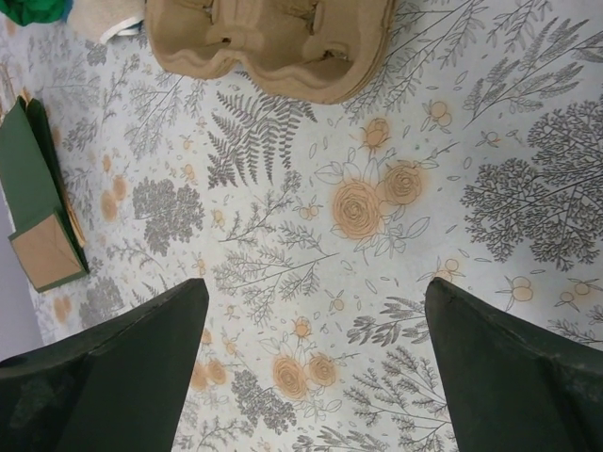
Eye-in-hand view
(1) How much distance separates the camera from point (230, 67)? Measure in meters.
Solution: Somewhere near 0.292 m.
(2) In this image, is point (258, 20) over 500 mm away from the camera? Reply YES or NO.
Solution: NO.
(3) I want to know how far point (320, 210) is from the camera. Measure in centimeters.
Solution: I'd estimate 31.7 cm.
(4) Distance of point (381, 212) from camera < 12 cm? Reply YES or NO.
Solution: NO.
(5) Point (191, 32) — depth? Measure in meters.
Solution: Roughly 0.338 m.
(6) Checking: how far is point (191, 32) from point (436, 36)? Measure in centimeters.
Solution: Looks like 20.2 cm.
